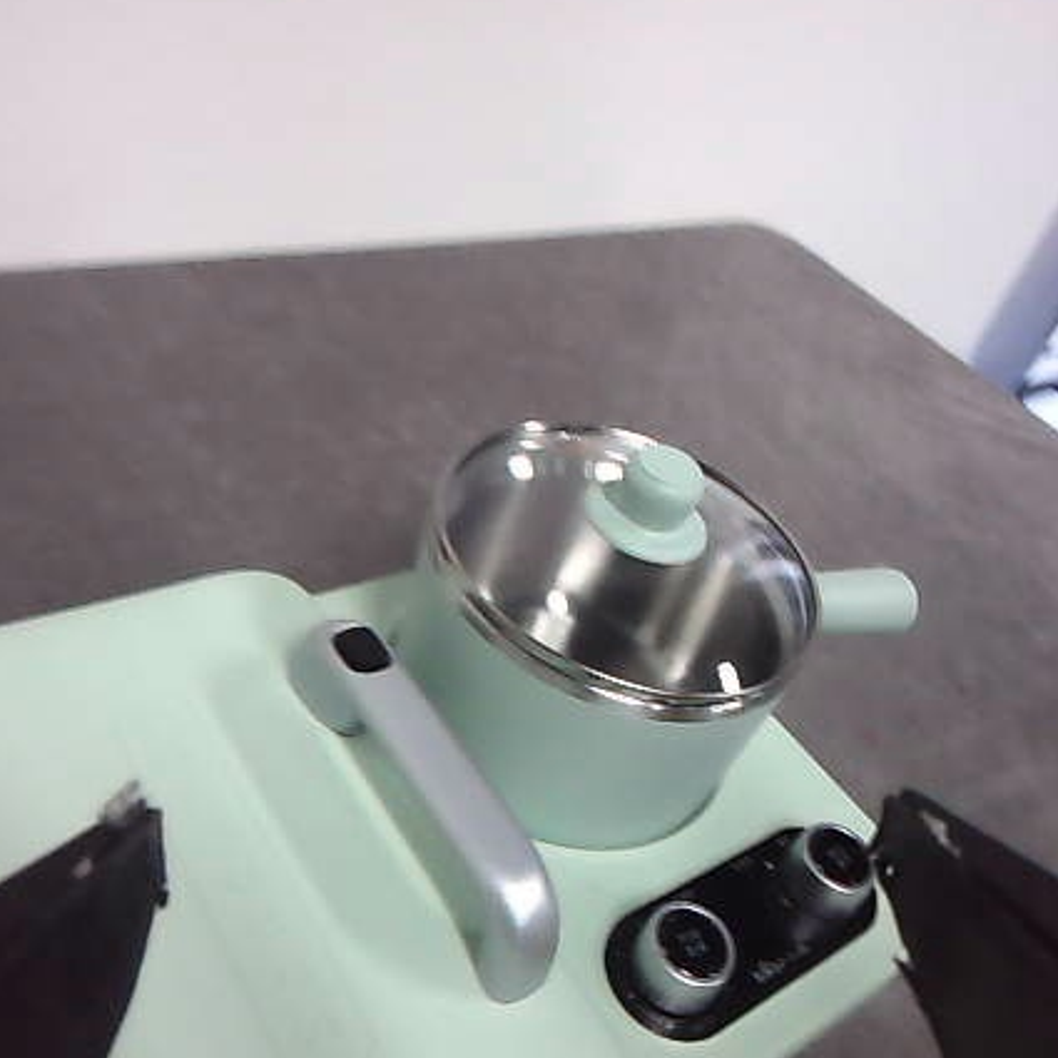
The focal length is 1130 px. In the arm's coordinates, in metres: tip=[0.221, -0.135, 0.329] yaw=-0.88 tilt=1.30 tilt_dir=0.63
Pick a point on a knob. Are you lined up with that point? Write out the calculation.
Knob: pixel (685, 957)
Where the gripper would land, going straight down: below the picture
Error right in the picture: about 0.108 m
Error up in the picture: about 0.153 m
Picture right, in the arm's axes = (cos(yaw), sin(yaw)) = (cos(-0.88), sin(-0.88)) = (0.637, -0.771)
Picture up, in the arm's axes = (-sin(yaw), cos(yaw)) = (0.771, 0.637)
Move = error right * picture right + error up * picture up = 0.108 * (0.637, -0.771) + 0.153 * (0.771, 0.637) = (0.187, 0.014) m
Target = tip + move = (0.221, -0.135) + (0.187, 0.014) = (0.408, -0.121) m
Distance to move = sqrt(0.187^2 + 0.014^2) = 0.188 m
Lined up (within 0.02 m)? 0.188 >= 0.02, so no
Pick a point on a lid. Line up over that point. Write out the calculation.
Lid: pixel (613, 561)
Where the gripper would land, going straight down: below the picture
Error right in the picture: about 0.064 m
Error up in the picture: about 0.253 m
Picture right, in the arm's axes = (cos(yaw), sin(yaw)) = (cos(-0.88), sin(-0.88)) = (0.637, -0.771)
Picture up, in the arm's axes = (-sin(yaw), cos(yaw)) = (0.771, 0.637)
Move = error right * picture right + error up * picture up = 0.064 * (0.637, -0.771) + 0.253 * (0.771, 0.637) = (0.236, 0.112) m
Target = tip + move = (0.221, -0.135) + (0.236, 0.112) = (0.457, -0.023) m
Distance to move = sqrt(0.236^2 + 0.112^2) = 0.261 m
Lined up already (within 0.02 m)? 0.261 >= 0.02, so no
